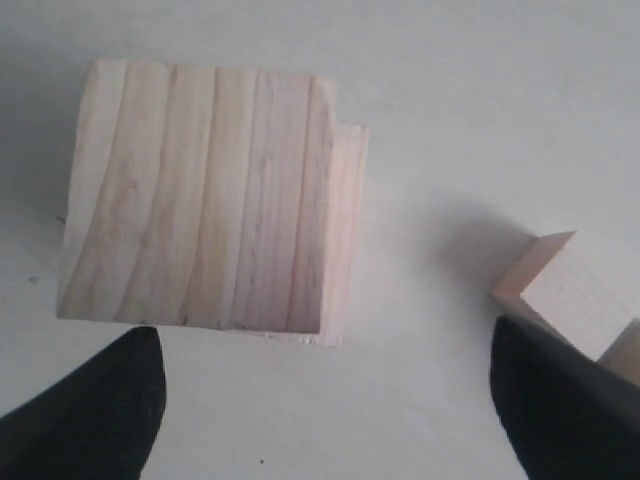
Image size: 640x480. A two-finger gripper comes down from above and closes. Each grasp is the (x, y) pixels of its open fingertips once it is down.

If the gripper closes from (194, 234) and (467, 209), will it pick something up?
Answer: No

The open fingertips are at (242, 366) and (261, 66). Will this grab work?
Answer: Yes

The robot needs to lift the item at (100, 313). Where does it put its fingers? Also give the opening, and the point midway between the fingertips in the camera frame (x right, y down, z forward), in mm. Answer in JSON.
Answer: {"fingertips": [[181, 367], [266, 66]], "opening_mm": 90, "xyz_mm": [-27, -2, 142]}

